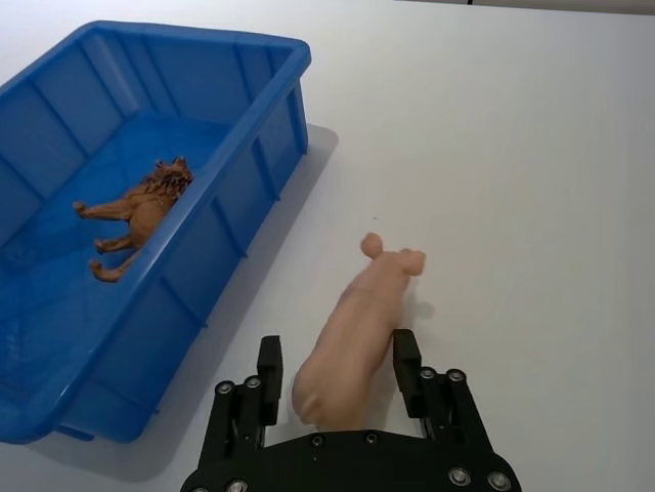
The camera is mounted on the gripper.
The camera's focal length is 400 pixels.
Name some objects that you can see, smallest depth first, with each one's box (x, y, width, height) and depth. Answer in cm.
- blue plastic bin: [0, 23, 310, 420]; 13.8 cm
- pink toy pig: [292, 233, 134, 197]; 15.0 cm
- brown toy lion: [73, 157, 120, 125]; 23.2 cm

